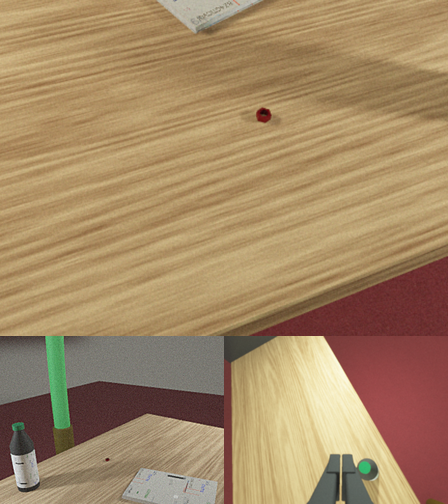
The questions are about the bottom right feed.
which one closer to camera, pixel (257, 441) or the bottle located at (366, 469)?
The closer one is the bottle located at (366, 469).
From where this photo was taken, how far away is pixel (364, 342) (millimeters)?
It's about 2001 mm away.
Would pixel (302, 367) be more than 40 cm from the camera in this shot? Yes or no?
yes
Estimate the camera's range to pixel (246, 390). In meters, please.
Close to 0.950 m.
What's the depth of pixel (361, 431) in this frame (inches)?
I'd estimate 23.6 in.
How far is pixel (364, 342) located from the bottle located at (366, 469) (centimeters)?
Looks like 209.8 cm.
